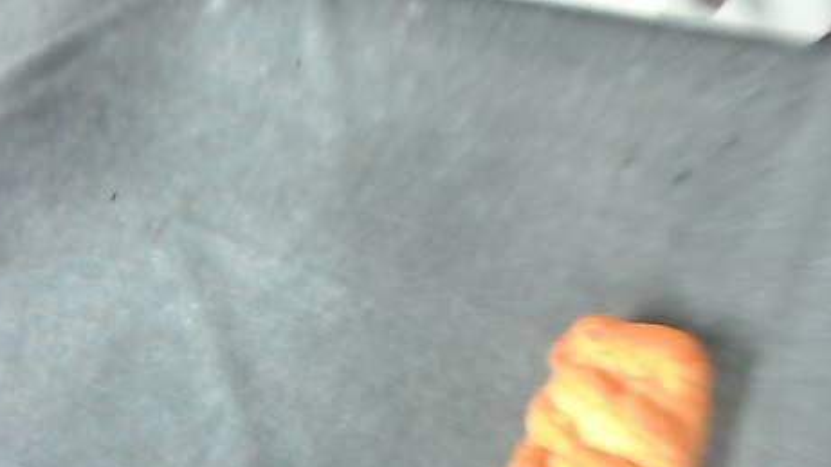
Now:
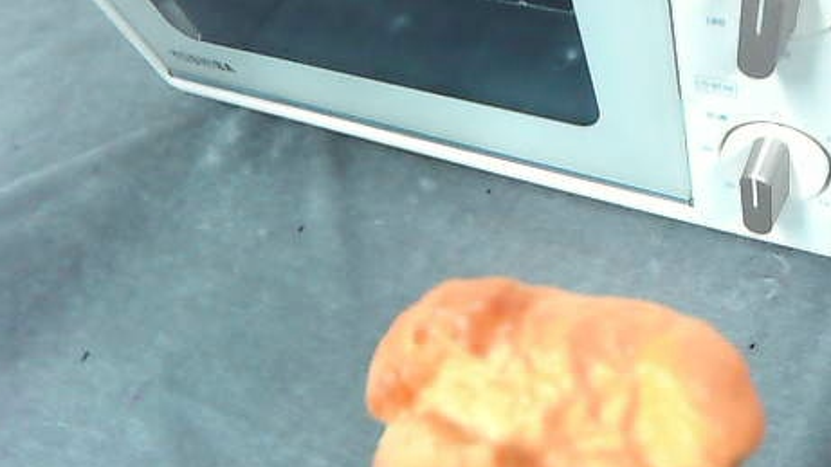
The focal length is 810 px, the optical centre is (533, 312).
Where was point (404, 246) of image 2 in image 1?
[394, 71]
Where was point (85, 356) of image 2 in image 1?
[114, 196]
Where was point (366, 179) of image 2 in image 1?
[358, 9]
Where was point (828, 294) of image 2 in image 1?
[812, 84]
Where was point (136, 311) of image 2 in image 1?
[155, 152]
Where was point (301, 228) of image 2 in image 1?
[299, 62]
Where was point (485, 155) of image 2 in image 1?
out of view
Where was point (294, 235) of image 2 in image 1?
[292, 70]
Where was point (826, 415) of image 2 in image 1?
[799, 206]
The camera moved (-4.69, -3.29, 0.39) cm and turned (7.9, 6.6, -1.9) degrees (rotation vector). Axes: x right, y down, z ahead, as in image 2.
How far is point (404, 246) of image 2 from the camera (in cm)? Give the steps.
Match in image 1: (394, 71)
Lens distortion: small
With the camera's turn undone = (394, 71) rotated by (-7.9, -6.6, 1.9) degrees = (308, 178)
Disparity in x = 308 - 404 = -96 px
Pixels from centre = 308 - 533 = -225 px
Depth = (focal length * move right - pixels from centre * move ahead) / disparity = (810 * (-4.69) - (-225) * 0.39) / (-96) = (-3798.9 - (-87.75)) / (-96) = -3711.15 / (-96) = 38.7 cm
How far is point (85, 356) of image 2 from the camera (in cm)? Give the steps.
Match in image 1: (114, 196)
Lens distortion: small
With the camera's turn undone = (114, 196) rotated by (-7.9, -6.6, 1.9) degrees = (-4, 288)
Disparity in x = -4 - 85 = -89 px
Pixels from centre = -4 - 533 = -537 px
Depth = (focal length * move right - pixels from centre * move ahead) / disparity = (810 * (-4.69) - (-537) * 0.39) / (-89) = (-3798.9 - (-209.43)) / (-89) = -3589.47 / (-89) = 40.3 cm
